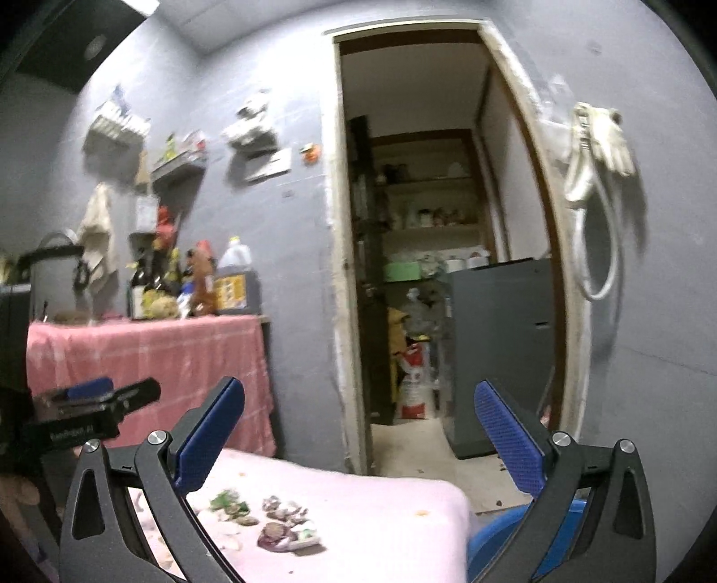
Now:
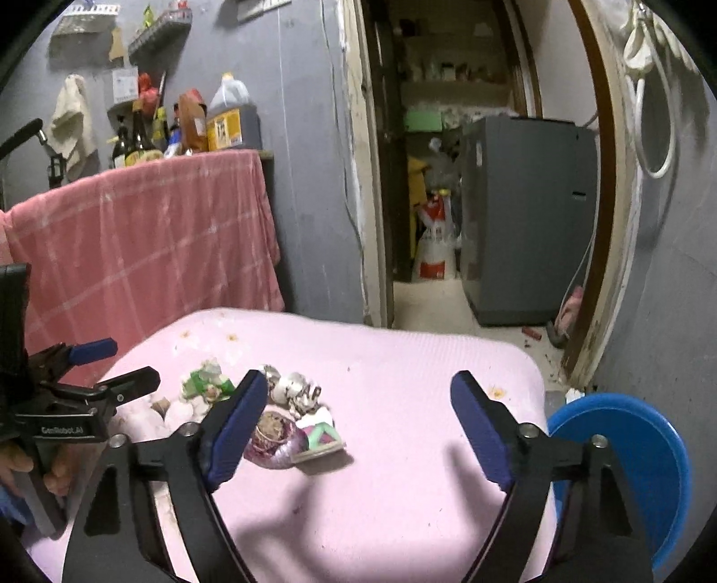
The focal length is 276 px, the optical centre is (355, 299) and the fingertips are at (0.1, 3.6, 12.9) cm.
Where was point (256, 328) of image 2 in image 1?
[259, 469]
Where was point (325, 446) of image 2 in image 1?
[309, 540]
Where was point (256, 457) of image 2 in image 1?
[265, 545]
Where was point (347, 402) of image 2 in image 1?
[324, 517]
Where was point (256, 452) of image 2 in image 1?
[266, 542]
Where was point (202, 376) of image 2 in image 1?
[226, 498]
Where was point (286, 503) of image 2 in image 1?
[284, 569]
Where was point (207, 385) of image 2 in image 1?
[230, 503]
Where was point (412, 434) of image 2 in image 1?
[364, 536]
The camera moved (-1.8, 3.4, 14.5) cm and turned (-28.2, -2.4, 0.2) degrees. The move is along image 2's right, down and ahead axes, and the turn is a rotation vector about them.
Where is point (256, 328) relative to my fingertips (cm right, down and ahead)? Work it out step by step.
Match in image 1: (259, 469)
Lens distortion: too large to triangulate
Estimated depth ≈ 30.9 cm
Right of the camera ≈ -11.7 cm
Down from the camera ≈ 3.5 cm
Offset = (right, down, depth) - fingertips = (-11.7, 3.5, 30.9) - (0.1, 3.6, 12.9) = (-11.8, -0.1, 18.0) cm
Between the fingers? no
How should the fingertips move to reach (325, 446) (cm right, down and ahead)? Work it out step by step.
Match in image 1: (309, 540)
Lens distortion: too large to triangulate
Estimated depth ≈ 15.5 cm
Right of the camera ≈ -1.9 cm
Down from the camera ≈ 9.2 cm
Offset = (right, down, depth) - fingertips = (-1.9, 9.2, 15.5) - (0.1, 3.6, 12.9) = (-2.0, 5.6, 2.6) cm
Between the fingers? no
